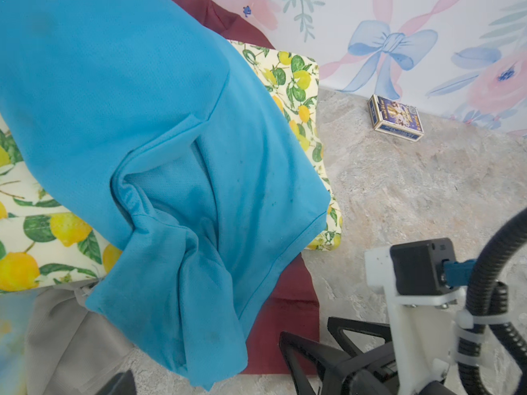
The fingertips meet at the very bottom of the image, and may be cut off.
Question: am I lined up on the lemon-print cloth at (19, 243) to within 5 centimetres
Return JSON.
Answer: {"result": false}

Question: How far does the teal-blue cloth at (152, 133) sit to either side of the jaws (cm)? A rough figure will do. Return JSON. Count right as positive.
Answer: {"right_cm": -5}

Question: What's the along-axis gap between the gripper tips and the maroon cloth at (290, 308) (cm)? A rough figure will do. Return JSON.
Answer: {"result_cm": 15}

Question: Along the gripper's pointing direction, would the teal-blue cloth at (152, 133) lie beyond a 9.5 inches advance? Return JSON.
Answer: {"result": false}

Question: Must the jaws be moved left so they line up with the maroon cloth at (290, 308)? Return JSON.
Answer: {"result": false}

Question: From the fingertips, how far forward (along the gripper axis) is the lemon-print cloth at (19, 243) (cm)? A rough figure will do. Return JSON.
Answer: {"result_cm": 7}

